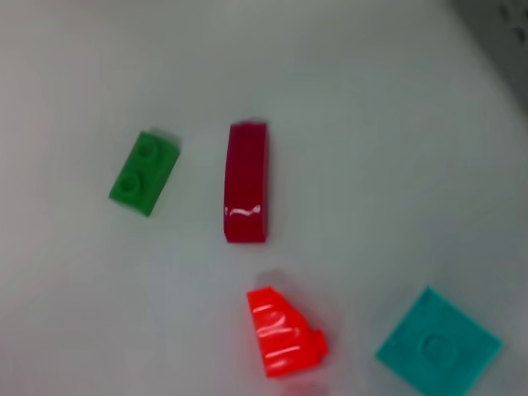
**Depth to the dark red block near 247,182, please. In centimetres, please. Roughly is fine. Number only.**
22

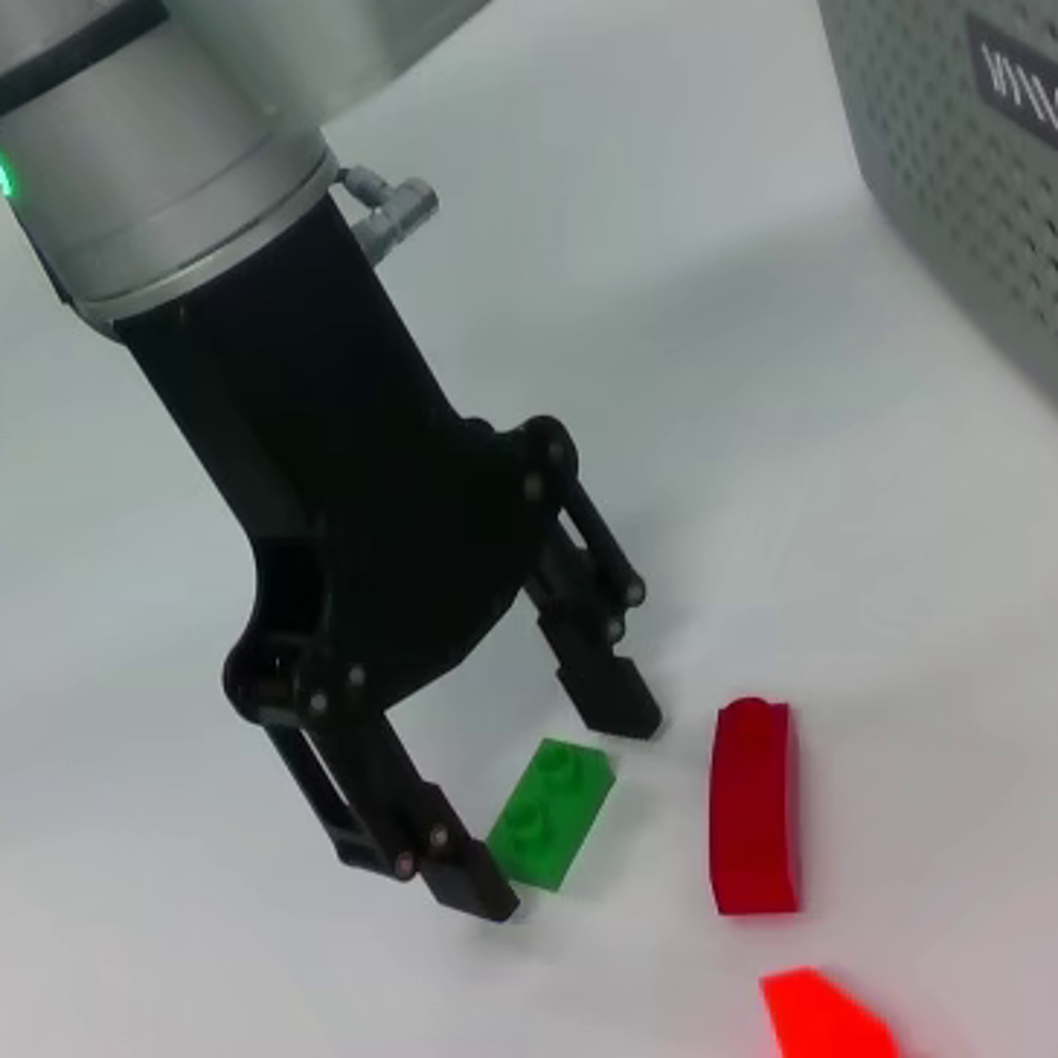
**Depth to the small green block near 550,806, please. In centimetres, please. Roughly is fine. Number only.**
38

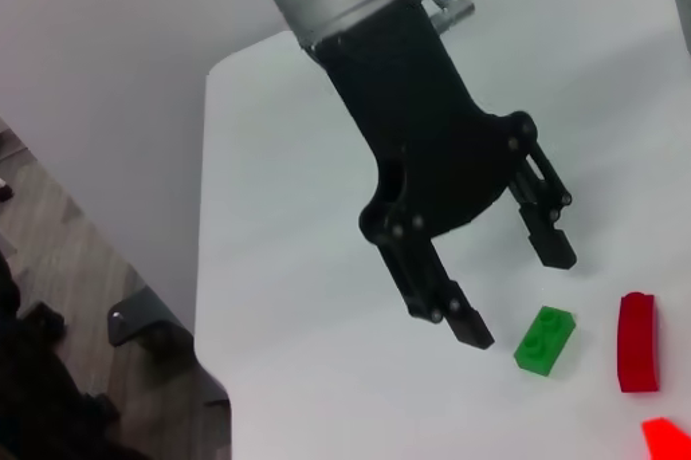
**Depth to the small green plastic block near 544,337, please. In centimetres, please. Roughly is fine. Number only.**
38

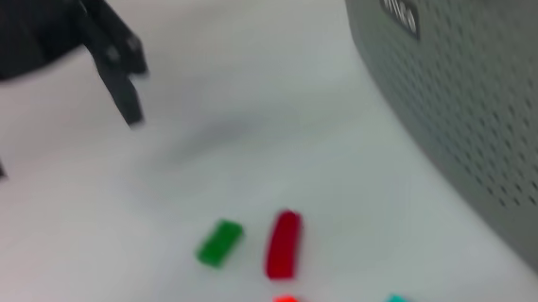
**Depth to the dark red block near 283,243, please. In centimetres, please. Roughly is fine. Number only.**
34

